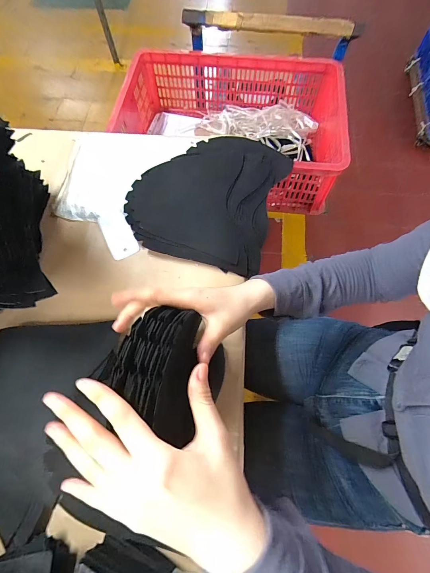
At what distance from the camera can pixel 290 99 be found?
2.988 ft

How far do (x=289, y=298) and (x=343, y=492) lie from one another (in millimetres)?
334

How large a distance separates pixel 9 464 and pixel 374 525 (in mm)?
537

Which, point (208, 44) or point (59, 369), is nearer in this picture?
point (59, 369)

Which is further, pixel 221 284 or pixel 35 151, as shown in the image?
pixel 35 151

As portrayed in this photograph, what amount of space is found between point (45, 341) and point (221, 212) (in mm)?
365

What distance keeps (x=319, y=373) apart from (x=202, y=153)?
0.480 meters

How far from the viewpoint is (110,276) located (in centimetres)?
52.3

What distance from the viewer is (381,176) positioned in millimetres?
1475

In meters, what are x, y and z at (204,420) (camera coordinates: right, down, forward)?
(-0.008, 0.101, 0.217)

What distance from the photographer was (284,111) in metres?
0.917

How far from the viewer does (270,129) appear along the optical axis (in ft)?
2.802

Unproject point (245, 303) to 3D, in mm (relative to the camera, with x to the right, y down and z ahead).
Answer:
(35, 19, 332)

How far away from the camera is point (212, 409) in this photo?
22.1 centimetres

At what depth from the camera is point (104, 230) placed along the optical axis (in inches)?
21.35

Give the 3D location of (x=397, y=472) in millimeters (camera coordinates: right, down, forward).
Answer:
(238, 241, 374)

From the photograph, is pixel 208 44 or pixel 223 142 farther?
pixel 208 44

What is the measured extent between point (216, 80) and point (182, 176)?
57.8cm

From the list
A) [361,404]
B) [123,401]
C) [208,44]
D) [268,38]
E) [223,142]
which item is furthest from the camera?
[208,44]

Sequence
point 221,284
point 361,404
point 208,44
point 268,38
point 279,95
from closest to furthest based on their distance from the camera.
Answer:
point 361,404
point 221,284
point 268,38
point 279,95
point 208,44

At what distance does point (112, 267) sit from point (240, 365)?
0.286m

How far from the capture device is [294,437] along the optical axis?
0.505 metres

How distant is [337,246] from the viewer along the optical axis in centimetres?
158.1
